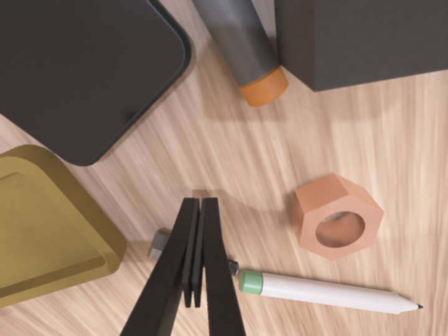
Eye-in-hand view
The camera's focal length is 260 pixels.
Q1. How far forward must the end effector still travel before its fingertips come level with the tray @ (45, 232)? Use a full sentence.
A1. In the pointing direction, the distance still to close between the jaws and the tray @ (45, 232) is 0.3 inches.

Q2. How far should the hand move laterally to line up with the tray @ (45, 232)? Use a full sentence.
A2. The side-to-side move that centers the gripper on the tray @ (45, 232) is 3.1 inches left.

